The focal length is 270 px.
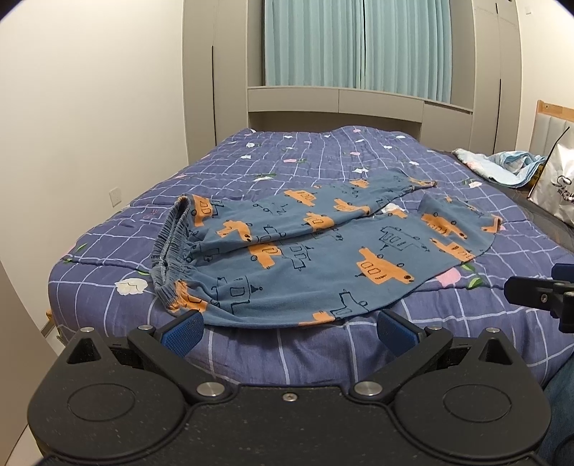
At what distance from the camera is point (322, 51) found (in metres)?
1.906

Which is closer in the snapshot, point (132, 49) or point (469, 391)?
point (469, 391)

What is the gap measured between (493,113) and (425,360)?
99.35 inches

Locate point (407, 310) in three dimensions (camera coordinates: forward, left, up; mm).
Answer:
(248, -118, -63)

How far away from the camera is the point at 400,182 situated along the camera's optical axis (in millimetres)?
596

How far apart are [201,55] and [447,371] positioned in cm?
231.9

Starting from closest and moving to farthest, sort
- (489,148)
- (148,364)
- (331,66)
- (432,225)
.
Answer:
(148,364) < (432,225) < (489,148) < (331,66)

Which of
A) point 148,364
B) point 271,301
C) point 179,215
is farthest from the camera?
point 179,215

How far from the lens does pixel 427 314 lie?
0.238 metres

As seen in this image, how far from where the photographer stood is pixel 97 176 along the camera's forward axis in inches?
43.93

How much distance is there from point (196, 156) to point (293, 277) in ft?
6.883

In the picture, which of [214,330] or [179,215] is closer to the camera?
[214,330]

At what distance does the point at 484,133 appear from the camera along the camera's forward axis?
166.6 cm

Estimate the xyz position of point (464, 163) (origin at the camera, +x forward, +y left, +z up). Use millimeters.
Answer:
(1122, -892, 439)

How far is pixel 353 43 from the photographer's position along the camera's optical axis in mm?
1825

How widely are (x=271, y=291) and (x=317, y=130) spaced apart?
200.1 centimetres

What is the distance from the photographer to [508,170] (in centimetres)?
99.1

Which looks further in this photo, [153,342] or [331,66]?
[331,66]

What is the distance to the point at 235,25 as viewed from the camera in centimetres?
147.8

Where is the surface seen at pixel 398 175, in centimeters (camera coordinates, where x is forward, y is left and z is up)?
(65.6, -28.7, 19.3)

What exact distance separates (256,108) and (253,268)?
6.210 feet

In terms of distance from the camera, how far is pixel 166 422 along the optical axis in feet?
0.146

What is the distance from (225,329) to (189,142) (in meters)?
2.166
